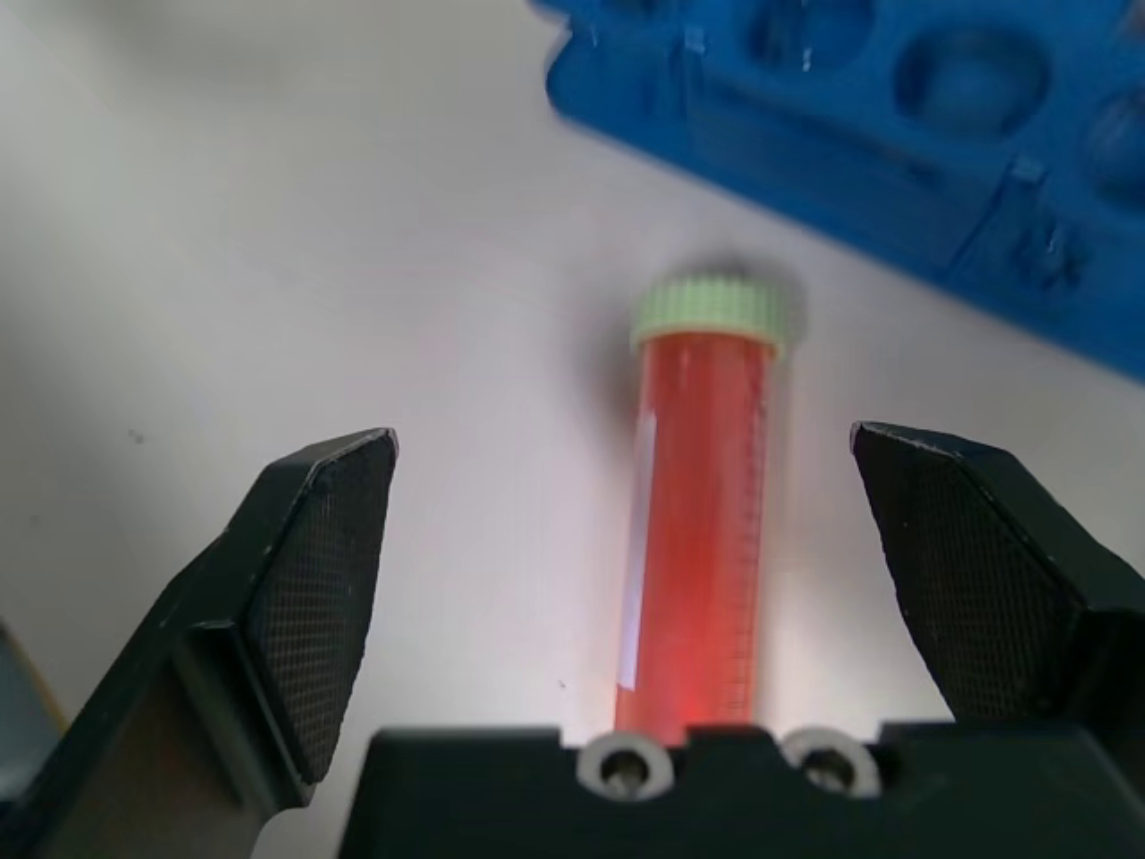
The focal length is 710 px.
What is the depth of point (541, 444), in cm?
18.6
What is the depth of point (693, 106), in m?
0.161
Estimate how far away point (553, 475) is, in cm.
18.4
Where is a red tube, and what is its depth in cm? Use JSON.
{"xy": [698, 519], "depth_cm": 14.9}
